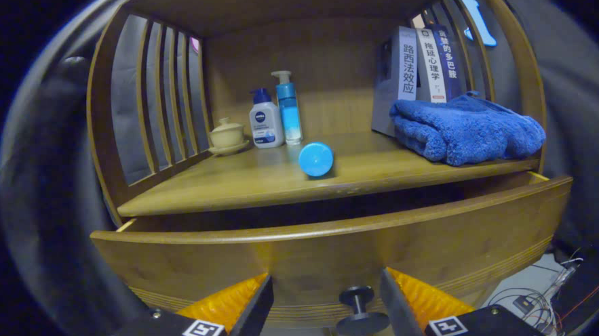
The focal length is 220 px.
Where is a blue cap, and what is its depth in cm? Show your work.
Pixel: (315, 156)
Edge pixels: (298, 159), (333, 159)
Span in pixels = 333 - 298 = 35 px
True span ≈ 3.1 cm
Distance from the camera = focal length · true span / span in pixels = 220 · 3.1 / 35 = 19.5 cm
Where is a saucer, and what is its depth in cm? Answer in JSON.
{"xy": [222, 152], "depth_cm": 42.1}
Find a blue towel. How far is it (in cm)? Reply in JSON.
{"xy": [462, 131], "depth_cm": 18.4}
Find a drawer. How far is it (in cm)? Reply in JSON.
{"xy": [460, 233], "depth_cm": 13.7}
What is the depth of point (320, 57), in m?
0.446
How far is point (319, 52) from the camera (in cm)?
44.0
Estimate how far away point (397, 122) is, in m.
0.302
